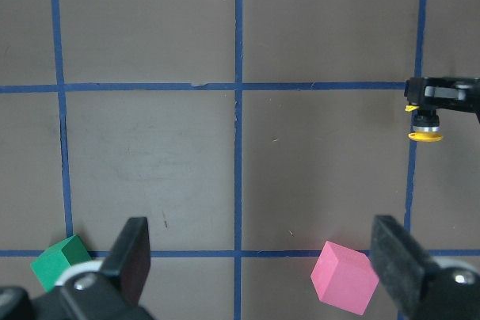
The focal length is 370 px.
Query: how far forward along the tool axis is the yellow cap near (419, 135) relative to the finger tips
Reply in plain English.
Result: For the fingertips to be even with the yellow cap near (419, 135), the arm must advance 28.4 centimeters.
Query: With respect to the gripper, is the yellow cap near (419, 135) located on the left or on the right? Reply in plain English.
Result: The yellow cap near (419, 135) lies to the gripper's right.
